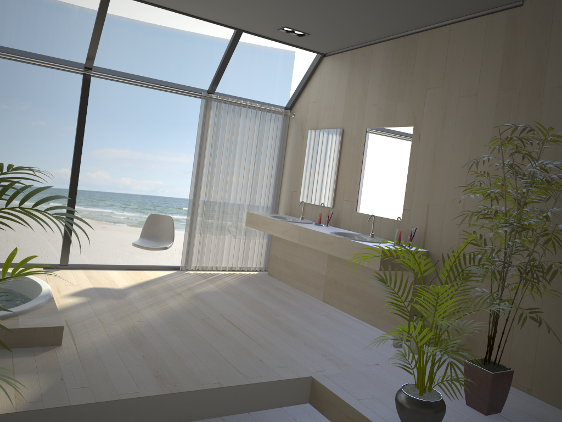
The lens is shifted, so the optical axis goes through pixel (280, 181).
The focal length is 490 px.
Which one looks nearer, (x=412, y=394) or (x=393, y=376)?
(x=412, y=394)

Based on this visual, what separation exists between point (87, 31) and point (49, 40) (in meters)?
1.12

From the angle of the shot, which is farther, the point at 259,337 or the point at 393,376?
the point at 259,337

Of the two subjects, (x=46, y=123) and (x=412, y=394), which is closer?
(x=412, y=394)

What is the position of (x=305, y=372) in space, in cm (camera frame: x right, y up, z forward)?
(16, -124, 316)

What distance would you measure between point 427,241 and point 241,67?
12.9m

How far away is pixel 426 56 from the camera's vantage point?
4.37m

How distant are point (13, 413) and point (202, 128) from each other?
379 centimetres

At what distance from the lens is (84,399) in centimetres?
245

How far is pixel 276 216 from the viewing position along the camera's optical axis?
568 cm

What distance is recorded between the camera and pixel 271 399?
2.95 meters

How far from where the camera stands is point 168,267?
5.66 meters

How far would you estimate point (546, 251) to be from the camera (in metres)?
3.26

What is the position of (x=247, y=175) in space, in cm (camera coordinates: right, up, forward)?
(-41, 8, 597)

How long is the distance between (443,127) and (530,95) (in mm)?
787

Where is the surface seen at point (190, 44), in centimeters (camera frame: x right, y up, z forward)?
(-293, 441, 1565)

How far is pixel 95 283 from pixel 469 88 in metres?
3.81

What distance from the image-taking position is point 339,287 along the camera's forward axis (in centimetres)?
487

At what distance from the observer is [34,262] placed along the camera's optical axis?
1427 centimetres

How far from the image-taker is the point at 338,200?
5.26 m

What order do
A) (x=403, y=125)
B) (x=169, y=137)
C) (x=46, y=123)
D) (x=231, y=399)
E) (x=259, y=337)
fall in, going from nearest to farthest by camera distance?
(x=231, y=399)
(x=259, y=337)
(x=403, y=125)
(x=46, y=123)
(x=169, y=137)

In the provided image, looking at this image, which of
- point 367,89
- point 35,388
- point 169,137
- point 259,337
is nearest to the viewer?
point 35,388

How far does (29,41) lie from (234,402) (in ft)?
45.8
